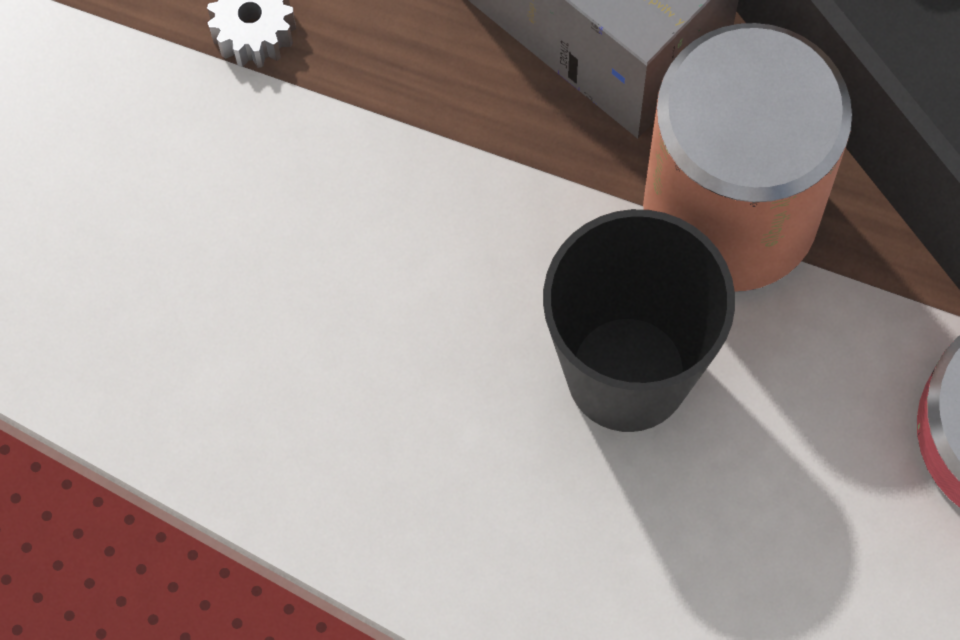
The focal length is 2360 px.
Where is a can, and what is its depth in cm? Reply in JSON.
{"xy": [749, 145], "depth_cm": 89.1}
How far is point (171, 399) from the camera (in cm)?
97.7
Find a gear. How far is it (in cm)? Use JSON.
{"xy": [252, 35], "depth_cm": 101.1}
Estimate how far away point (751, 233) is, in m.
0.920
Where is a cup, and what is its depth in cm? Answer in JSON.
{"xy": [636, 314], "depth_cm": 97.7}
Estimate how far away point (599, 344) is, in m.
0.978
